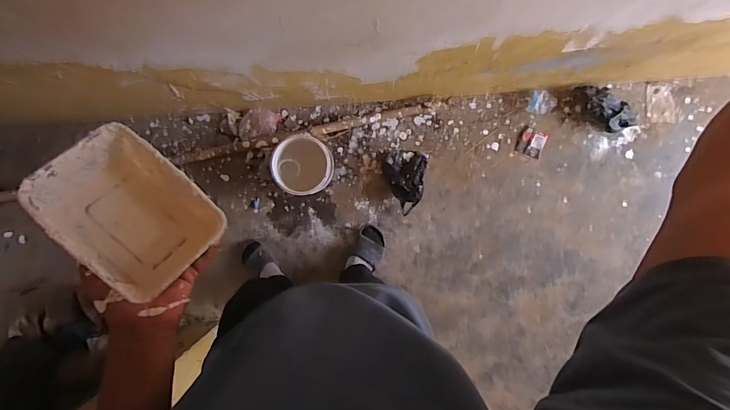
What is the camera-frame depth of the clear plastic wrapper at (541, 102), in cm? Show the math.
Edge pixels: (527, 102), (557, 102)
Actual span across the line of sight ≈ 10.2 cm
Span in pixels = 557 - 527 = 30 px
Focal length ≈ 410 px
Distance from the camera = focal length * actual span / span in pixels = 410 * 10.2 / 30 = 139.4 cm
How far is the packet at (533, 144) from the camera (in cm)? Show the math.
Edge pixels: (518, 137), (543, 148)
Actual span across the line of sight ≈ 9.6 cm
Span in pixels = sqrt((543 - 518)^2 + (148 - 137)^2) = 27 px
Distance from the camera = focal length * actual span / span in pixels = 410 * 9.6 / 27 = 145.8 cm
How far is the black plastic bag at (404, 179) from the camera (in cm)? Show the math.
Edge pixels: (404, 149), (404, 216)
Actual span across the line of sight ≈ 22.6 cm
Span in pixels = 216 - 149 = 67 px
Distance from the camera = focal length * actual span / span in pixels = 410 * 22.6 / 67 = 138.3 cm
